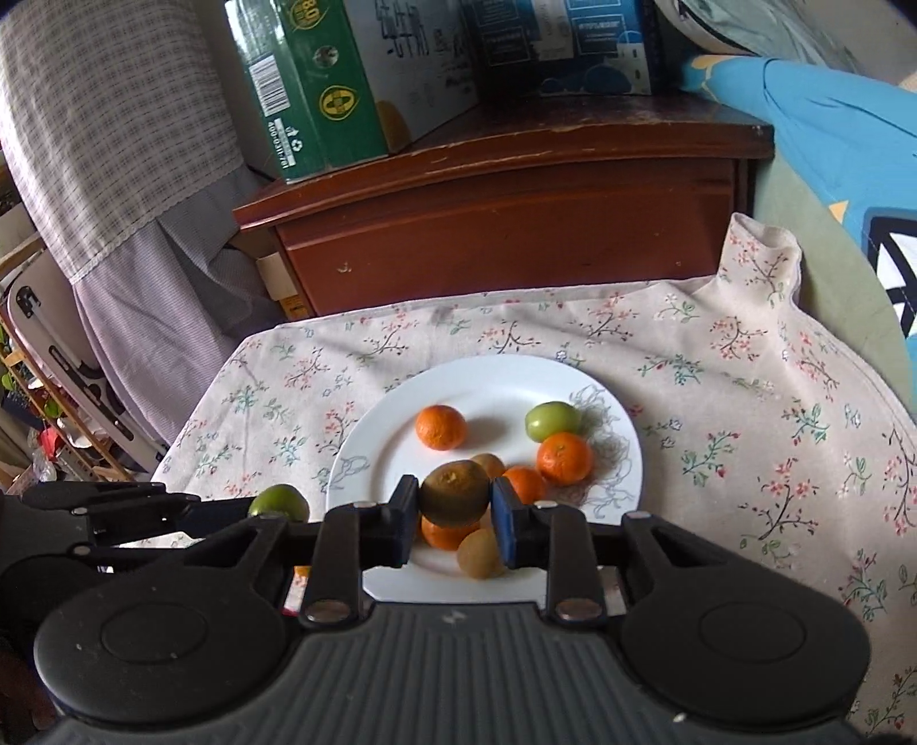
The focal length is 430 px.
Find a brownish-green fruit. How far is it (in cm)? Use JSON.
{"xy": [457, 490], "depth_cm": 13.4}
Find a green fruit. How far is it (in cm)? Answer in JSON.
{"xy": [552, 417], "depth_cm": 26.0}
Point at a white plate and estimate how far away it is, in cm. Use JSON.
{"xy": [494, 389], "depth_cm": 31.9}
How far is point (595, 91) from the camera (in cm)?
40.6
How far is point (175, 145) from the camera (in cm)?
45.5
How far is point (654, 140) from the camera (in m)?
0.255
